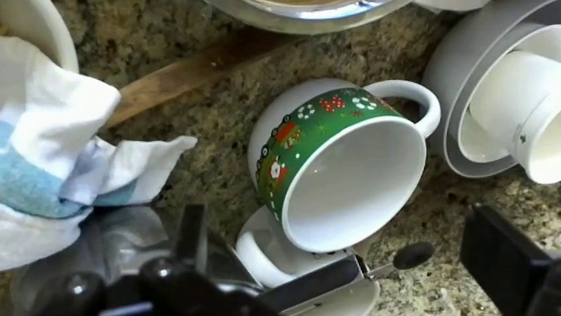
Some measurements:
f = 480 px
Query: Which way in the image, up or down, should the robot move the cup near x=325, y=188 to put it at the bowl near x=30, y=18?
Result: Up.
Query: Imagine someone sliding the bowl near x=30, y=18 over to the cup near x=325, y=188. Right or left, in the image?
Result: Right.
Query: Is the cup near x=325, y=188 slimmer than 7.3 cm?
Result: No.
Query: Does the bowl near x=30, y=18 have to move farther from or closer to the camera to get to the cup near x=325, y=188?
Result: Farther.
